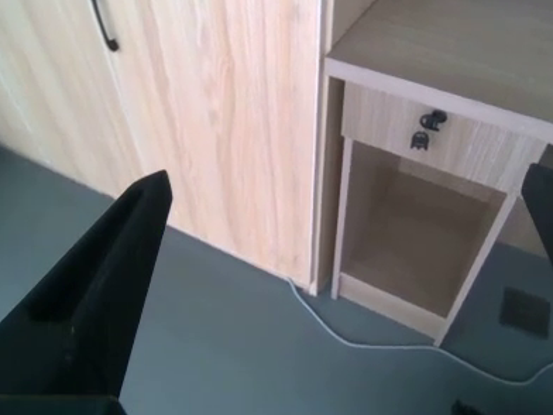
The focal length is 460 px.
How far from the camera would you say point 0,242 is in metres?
1.30

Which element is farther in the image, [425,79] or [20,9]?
[20,9]

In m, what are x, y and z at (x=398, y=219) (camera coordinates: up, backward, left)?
(-0.032, -1.134, -0.305)

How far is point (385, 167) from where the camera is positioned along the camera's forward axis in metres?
1.04

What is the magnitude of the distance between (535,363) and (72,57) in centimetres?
118.0

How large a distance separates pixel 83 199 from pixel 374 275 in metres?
0.87

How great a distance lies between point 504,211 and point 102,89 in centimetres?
78.1

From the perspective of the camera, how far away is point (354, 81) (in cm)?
63.8

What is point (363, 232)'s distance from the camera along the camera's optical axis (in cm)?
110.3

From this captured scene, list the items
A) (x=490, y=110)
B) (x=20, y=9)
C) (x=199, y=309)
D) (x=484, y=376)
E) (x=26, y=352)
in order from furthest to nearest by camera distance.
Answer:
(x=199, y=309)
(x=484, y=376)
(x=20, y=9)
(x=490, y=110)
(x=26, y=352)

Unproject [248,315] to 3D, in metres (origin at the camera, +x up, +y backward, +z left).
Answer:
(-0.265, -1.130, 0.065)

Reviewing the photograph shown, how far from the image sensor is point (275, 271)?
1.10m

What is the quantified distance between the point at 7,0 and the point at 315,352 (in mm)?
960

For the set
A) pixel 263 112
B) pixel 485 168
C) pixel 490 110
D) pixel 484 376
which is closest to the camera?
pixel 490 110

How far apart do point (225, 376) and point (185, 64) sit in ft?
2.22

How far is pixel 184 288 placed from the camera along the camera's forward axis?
118.4 cm

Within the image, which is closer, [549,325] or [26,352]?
[26,352]

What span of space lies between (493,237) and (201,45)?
56.7 centimetres

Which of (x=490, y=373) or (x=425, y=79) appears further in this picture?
(x=490, y=373)

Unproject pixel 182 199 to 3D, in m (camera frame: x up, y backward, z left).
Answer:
(0.016, -1.072, 0.213)

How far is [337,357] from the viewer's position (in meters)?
1.05

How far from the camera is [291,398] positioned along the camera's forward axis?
1009 millimetres

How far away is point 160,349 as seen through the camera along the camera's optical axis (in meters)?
1.09
